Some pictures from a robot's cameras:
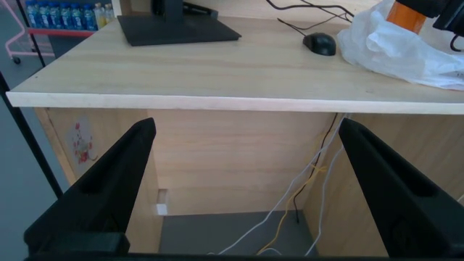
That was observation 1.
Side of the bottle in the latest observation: left.
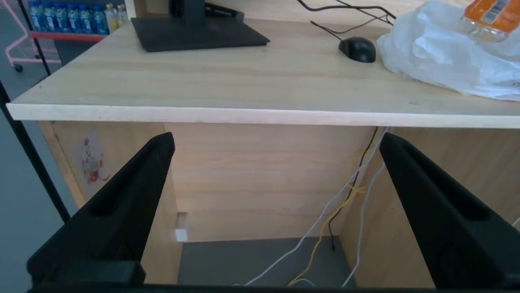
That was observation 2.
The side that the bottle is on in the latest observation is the right.
